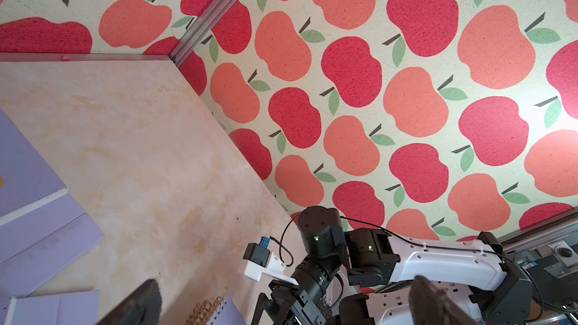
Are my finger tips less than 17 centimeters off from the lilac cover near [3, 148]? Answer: No
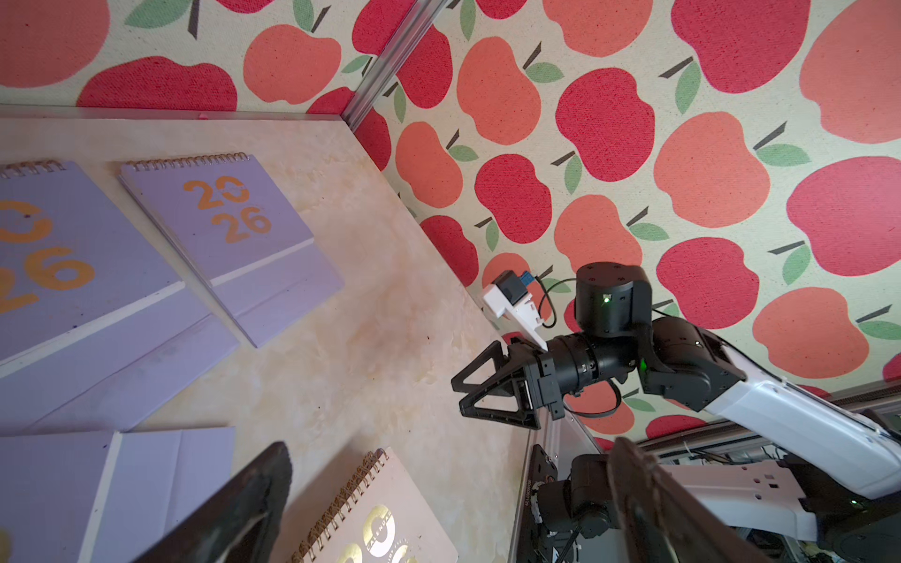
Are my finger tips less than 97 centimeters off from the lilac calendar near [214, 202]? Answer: Yes
